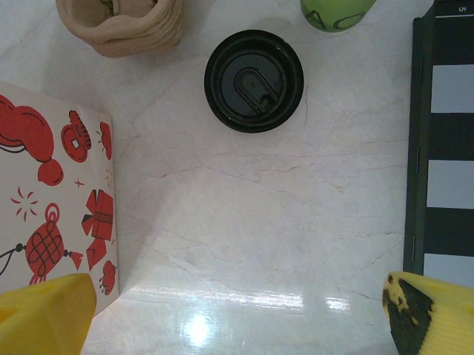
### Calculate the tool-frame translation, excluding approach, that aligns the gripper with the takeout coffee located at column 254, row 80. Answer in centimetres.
1.7 centimetres to the right / 3.4 centimetres up.

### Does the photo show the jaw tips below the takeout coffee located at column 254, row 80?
Yes.

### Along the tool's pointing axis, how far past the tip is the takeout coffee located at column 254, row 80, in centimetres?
22.5 centimetres.

